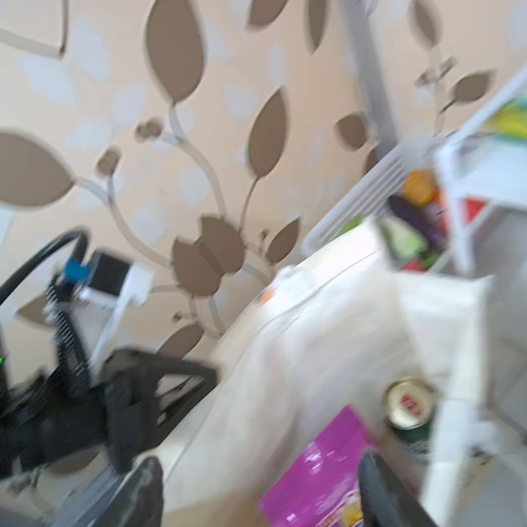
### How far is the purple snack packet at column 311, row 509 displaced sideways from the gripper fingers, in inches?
1.9 right

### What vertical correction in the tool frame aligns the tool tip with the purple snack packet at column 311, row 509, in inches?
10.0 down

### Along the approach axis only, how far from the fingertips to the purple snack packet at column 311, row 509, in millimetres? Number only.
145

